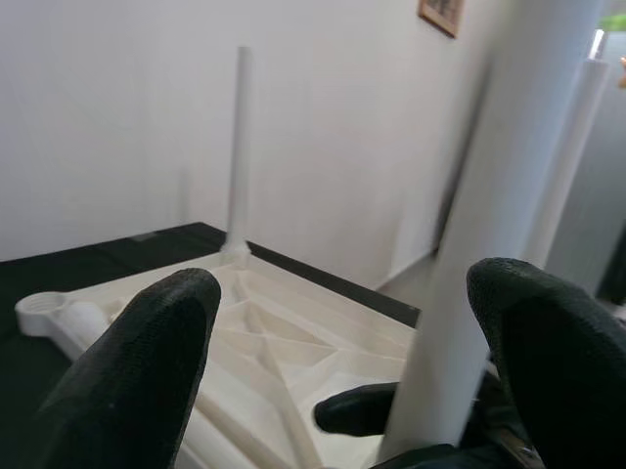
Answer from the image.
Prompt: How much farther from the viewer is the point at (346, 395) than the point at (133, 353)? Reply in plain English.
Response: Close to 14.1 centimeters.

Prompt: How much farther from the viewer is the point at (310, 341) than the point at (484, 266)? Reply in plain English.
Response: Close to 42.3 centimeters.

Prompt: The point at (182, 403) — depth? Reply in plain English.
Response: 7.5 centimeters from the camera.

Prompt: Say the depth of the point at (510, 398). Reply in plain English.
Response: It's 8.2 centimeters away.

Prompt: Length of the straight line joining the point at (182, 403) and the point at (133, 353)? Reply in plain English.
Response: Around 1.7 centimeters, point to point.

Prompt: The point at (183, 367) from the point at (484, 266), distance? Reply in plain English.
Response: ~7.1 centimeters

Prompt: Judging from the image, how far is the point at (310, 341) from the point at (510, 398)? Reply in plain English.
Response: 45.3 centimeters or so.

